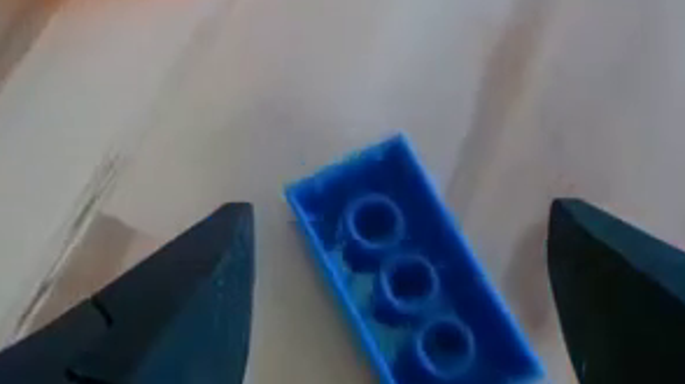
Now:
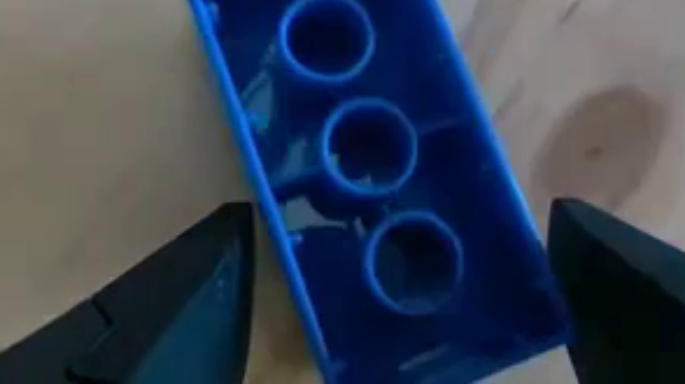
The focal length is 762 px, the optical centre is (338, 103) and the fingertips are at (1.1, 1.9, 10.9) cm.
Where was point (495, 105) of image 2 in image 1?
[476, 241]
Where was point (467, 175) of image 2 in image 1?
[461, 289]
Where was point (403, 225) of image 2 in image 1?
[435, 326]
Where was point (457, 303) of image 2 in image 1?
[473, 369]
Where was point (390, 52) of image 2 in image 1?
[413, 226]
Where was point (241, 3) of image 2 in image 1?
[322, 207]
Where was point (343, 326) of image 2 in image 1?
out of view
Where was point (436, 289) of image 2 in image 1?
[459, 364]
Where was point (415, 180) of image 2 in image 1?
[439, 298]
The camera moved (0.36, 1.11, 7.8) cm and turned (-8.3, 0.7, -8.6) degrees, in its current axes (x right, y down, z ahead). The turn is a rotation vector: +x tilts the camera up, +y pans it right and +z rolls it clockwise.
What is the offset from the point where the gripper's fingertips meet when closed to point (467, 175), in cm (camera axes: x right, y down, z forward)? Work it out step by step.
Match in image 1: (461, 289)
Lens distortion: small
Without the rotation = (461, 289) rotated by (8.3, -0.7, 8.6) degrees = (428, 190)
Parallax in x = 428 − 467 = -39 px
Pixels from centre = 428 − 338 = 90 px
Depth = (focal length × move right − pixels from centre × move ahead) / parallax = (762 × 0.36 − 90 × 7.8) / (-39) = (274.32 − 702) / (-39) = -427.68 / (-39) = 11.0 cm
Right of the camera = (x − centre x) × depth / focal length = (467 − 338) × 11.0 / 762 = 1.9 cm
Down from the camera = (y − centre y) × depth / focal length = (175 − 103) × 11.0 / 762 = 1.0 cm
From the fingertips = (right, down, depth) − fingertips = (1.9, 1.0, 11.0) − (1.1, 1.9, 10.9) = (0.8, -0.9, 0.1) cm
Is that point where the fingertips would close? yes
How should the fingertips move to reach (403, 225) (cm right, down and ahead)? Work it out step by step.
Match in image 1: (435, 326)
Lens distortion: small
Without the rotation = (435, 326) rotated by (8.3, -0.7, 8.6) degrees = (397, 221)
Parallax in x = 397 − 403 = -6 px, too small to triangulate
Depth by eye ≈ 9.9 cm
Right of the camera = (x − centre x) × depth / focal length = (403 − 338) × 9.9 / 762 = 0.8 cm
Down from the camera = (y − centre y) × depth / focal length = (225 − 103) × 9.9 / 762 = 1.6 cm
From the fingertips = (right, down, depth) − fingertips = (0.8, 1.6, 9.9) − (1.1, 1.9, 10.9) = (-0.3, -0.3, -1.0) cm
Is that point where the fingertips would close? yes
